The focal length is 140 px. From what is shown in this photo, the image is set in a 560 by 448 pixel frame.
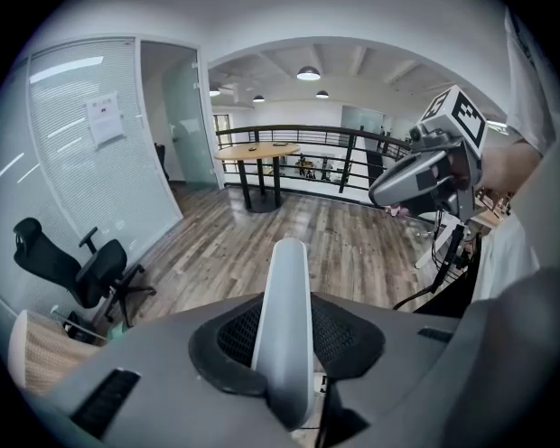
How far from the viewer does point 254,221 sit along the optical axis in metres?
1.584

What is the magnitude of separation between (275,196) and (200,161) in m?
1.565

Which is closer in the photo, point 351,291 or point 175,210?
point 351,291

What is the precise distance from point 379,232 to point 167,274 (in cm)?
228.3

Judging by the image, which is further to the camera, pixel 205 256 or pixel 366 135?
pixel 366 135

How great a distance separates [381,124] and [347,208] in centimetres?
758.8

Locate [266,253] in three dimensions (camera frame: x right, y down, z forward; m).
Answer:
(-0.120, 0.268, 1.226)

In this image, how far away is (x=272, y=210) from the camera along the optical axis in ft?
5.658

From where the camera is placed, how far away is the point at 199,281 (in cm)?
100.7

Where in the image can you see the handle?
(285,321)

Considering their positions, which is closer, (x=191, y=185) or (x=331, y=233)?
(x=331, y=233)

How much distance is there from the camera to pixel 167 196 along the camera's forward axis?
144.7 centimetres

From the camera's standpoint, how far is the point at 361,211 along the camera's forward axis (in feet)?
5.571

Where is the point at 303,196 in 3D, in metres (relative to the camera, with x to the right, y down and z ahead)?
(0.361, -0.420, 2.029)

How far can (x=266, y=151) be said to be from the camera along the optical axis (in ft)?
4.105

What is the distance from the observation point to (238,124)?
21.790 ft

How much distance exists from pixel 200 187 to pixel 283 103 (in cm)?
633.9

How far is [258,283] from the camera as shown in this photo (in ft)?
3.299
